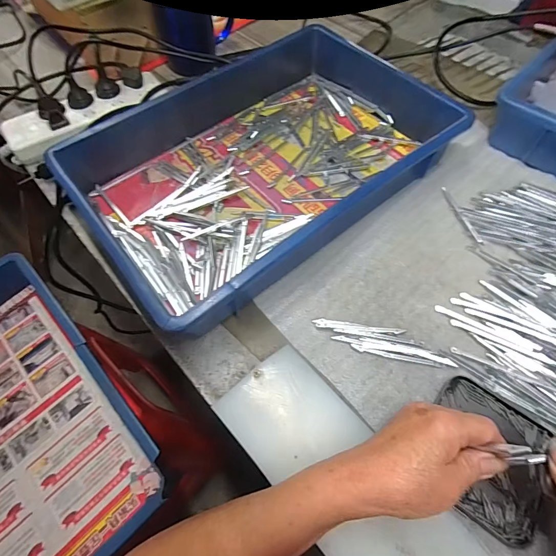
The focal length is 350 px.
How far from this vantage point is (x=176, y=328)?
29.3 centimetres

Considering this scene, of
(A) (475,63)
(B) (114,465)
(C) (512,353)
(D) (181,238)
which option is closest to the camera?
(C) (512,353)

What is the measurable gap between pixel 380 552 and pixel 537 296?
28.2cm

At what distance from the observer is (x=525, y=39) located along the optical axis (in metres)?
0.587

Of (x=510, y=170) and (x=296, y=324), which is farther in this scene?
(x=510, y=170)

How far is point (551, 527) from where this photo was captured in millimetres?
273

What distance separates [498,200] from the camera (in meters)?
0.427

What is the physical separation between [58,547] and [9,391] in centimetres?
21.4

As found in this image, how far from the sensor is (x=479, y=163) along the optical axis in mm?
468

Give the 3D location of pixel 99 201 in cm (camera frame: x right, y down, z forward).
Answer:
(-22.4, -9.6, 44.2)

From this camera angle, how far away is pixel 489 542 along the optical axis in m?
0.270

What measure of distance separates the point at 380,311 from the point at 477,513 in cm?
18.6

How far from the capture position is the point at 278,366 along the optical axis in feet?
1.132

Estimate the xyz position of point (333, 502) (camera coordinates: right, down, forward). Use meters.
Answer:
(0.035, 0.143, 0.225)

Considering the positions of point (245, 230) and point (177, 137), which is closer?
point (245, 230)

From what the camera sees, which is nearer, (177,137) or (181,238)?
(181,238)

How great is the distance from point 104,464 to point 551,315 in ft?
1.770

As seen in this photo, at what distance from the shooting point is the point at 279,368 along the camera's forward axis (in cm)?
34.4

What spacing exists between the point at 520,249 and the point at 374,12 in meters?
0.512

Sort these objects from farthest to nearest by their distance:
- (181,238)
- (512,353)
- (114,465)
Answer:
(114,465) → (181,238) → (512,353)

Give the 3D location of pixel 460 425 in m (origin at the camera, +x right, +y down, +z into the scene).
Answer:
(0.121, 0.098, 0.234)

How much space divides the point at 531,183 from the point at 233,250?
38.2 cm

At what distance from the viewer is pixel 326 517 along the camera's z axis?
224 millimetres
